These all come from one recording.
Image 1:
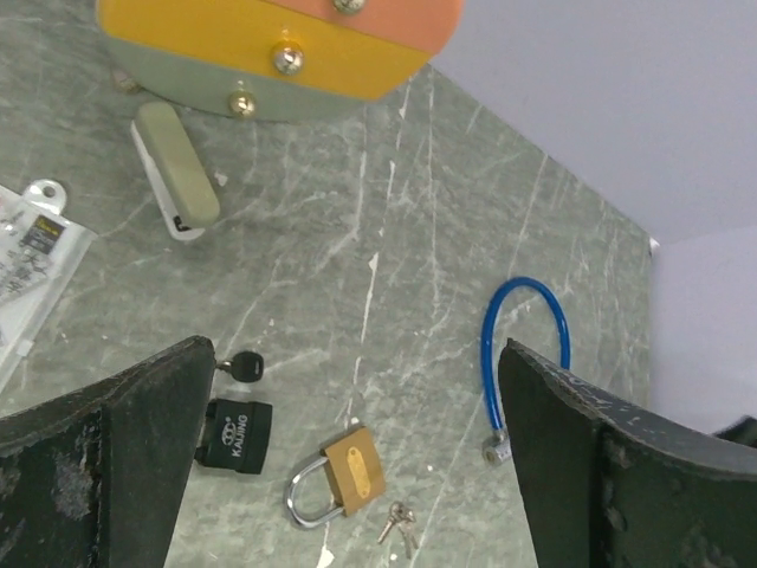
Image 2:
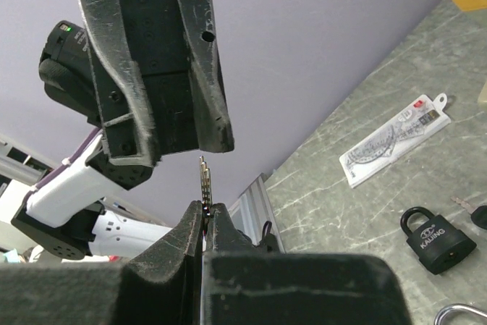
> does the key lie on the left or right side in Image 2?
right
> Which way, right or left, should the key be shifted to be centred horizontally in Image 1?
right
